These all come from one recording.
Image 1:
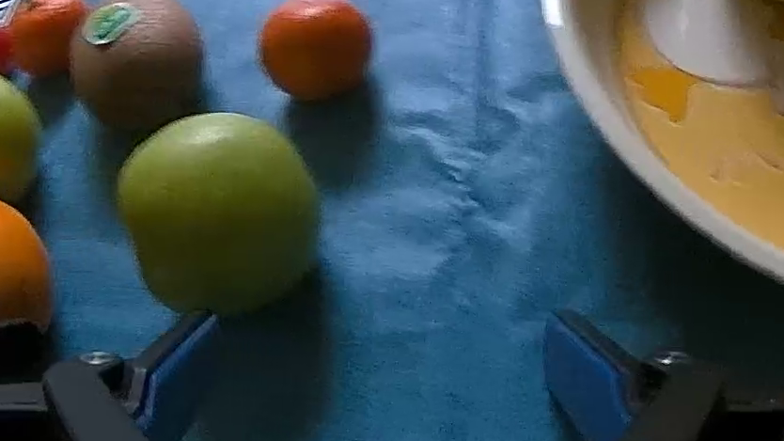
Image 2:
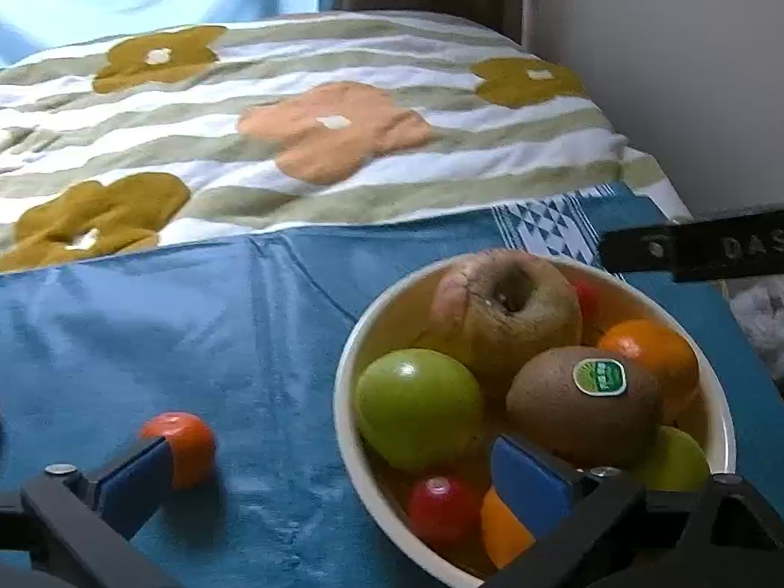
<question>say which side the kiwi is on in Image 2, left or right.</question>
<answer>right</answer>
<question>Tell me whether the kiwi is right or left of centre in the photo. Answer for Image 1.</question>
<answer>left</answer>
